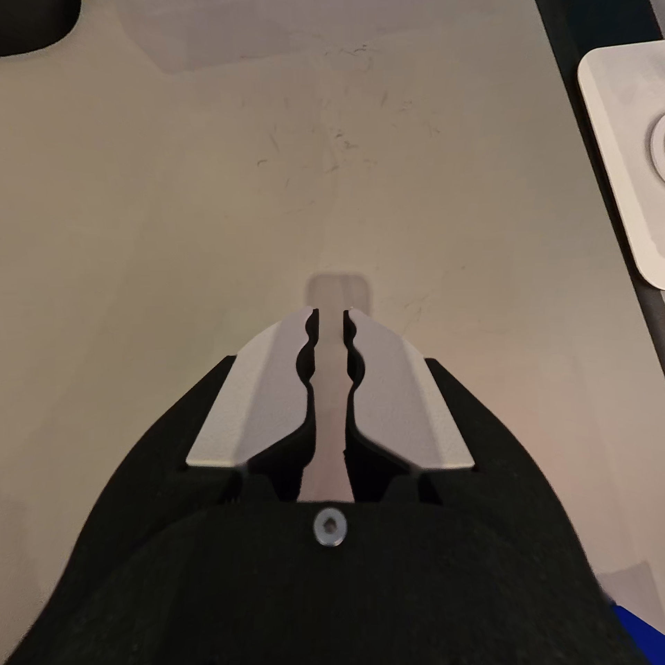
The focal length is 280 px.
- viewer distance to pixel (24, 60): 211 millimeters
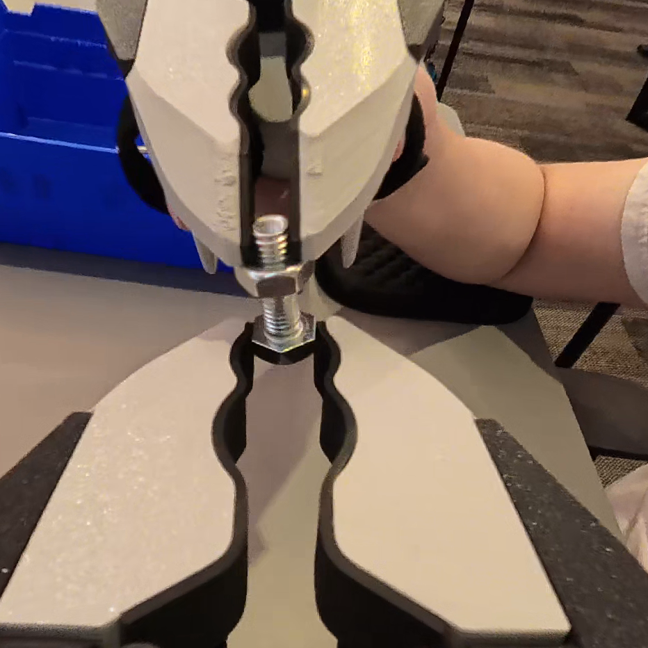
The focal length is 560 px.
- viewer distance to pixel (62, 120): 548 millimeters
